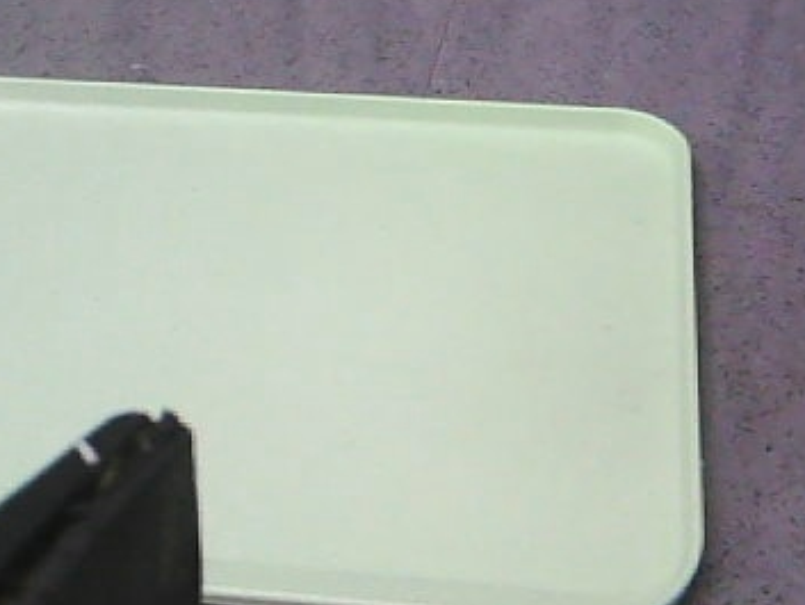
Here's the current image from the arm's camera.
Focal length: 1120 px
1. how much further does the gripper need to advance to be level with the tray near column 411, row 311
0.284 m.
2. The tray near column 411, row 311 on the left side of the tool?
Yes.
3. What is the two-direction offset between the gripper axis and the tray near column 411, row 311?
Left 0.044 m, down 0.127 m.
